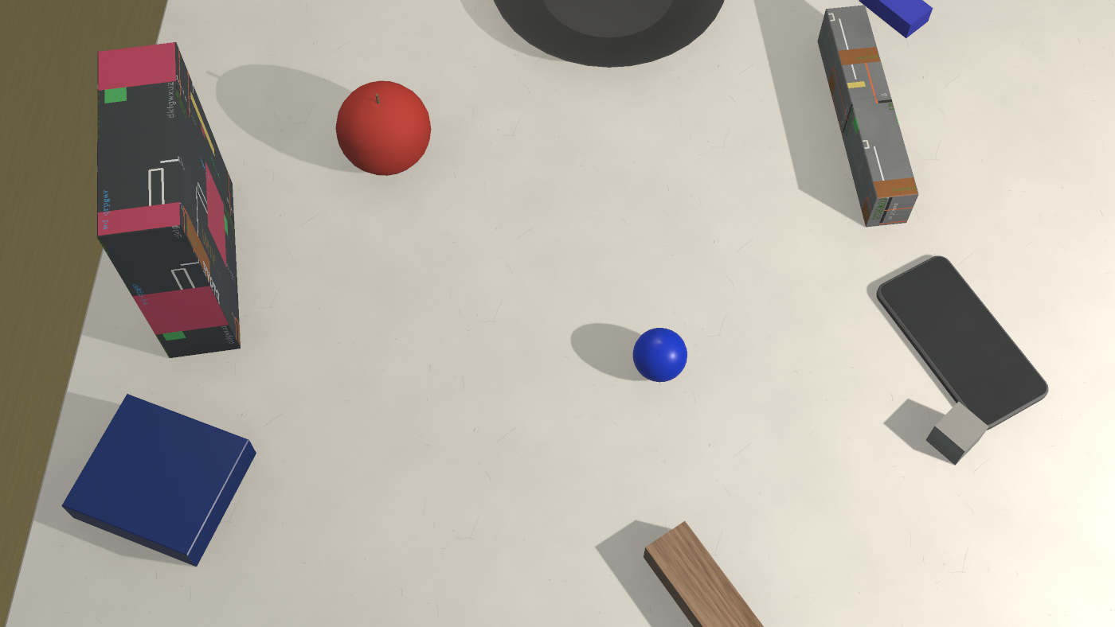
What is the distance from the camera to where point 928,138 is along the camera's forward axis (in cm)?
118.8

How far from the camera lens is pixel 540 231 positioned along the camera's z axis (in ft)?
3.758

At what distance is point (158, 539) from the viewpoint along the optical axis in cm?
99.4

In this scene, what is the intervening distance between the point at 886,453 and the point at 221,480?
1.661 ft

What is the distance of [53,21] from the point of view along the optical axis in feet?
7.517

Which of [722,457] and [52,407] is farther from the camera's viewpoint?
[52,407]

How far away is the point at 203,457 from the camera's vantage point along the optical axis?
1.023 metres

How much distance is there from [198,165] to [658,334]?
1.218ft

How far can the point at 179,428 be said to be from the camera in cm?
103.3

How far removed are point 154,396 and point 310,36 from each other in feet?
1.216

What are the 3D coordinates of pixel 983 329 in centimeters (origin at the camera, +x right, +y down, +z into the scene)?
(34.2, 1.2, 109.3)

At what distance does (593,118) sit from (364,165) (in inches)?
8.23

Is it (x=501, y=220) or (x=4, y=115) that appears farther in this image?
(x=4, y=115)

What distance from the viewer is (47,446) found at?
1939 mm

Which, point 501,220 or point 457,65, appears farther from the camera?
point 457,65

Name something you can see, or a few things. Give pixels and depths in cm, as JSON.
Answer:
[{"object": "box", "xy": [160, 479], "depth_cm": 101.5}]

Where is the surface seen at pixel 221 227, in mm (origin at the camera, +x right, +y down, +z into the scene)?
(-267, -68, 1084)

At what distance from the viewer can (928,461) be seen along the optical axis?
105.0cm
